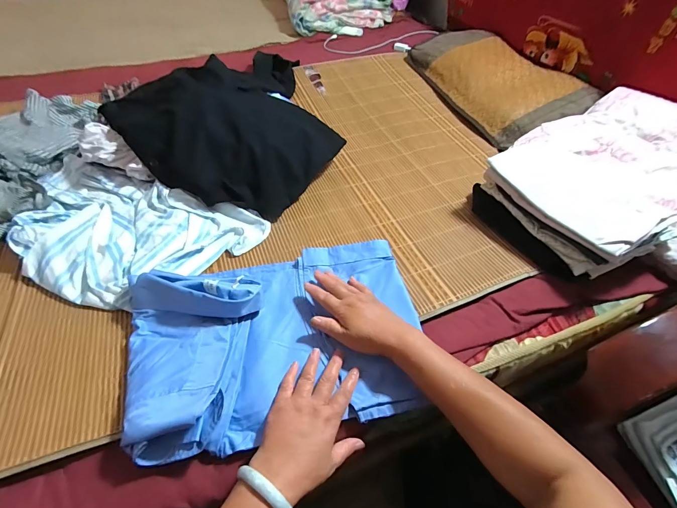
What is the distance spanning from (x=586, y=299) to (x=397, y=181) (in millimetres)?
430

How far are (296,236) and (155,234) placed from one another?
0.246 meters

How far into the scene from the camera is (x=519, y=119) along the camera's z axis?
2.765ft

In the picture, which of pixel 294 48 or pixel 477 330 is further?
pixel 294 48

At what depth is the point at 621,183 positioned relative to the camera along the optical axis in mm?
668

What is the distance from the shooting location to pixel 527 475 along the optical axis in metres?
0.329

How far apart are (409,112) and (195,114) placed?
2.049ft

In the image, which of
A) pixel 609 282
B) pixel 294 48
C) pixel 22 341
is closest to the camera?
pixel 22 341

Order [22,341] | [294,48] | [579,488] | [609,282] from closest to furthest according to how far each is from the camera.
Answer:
[579,488] < [22,341] < [609,282] < [294,48]

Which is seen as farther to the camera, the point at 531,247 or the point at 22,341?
the point at 531,247

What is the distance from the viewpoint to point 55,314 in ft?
1.616

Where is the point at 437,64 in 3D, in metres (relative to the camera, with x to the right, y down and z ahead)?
(0.325, -0.623, 1.064)

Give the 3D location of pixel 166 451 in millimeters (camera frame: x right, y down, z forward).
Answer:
(-199, 229, 378)

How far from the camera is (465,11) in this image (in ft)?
3.938

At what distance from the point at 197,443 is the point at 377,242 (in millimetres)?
402

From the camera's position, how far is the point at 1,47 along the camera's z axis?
3.876ft

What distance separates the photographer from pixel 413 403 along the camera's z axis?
1.416 feet

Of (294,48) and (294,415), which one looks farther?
(294,48)

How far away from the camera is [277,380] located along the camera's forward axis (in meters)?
0.442

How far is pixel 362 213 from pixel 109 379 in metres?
0.509

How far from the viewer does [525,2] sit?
39.31 inches

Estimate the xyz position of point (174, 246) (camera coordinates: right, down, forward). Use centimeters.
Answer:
(-28.3, -1.3, 56.1)

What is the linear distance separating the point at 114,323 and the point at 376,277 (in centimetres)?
41.9
